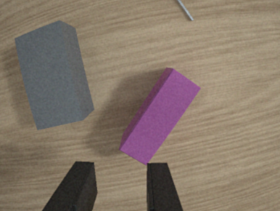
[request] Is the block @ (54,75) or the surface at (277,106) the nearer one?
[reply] the block @ (54,75)
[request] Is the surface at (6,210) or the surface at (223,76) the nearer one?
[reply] the surface at (223,76)
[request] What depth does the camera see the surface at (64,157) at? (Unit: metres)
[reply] 0.196 m
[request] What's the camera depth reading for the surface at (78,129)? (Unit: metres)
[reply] 0.190 m
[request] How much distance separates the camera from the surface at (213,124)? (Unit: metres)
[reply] 0.187 m
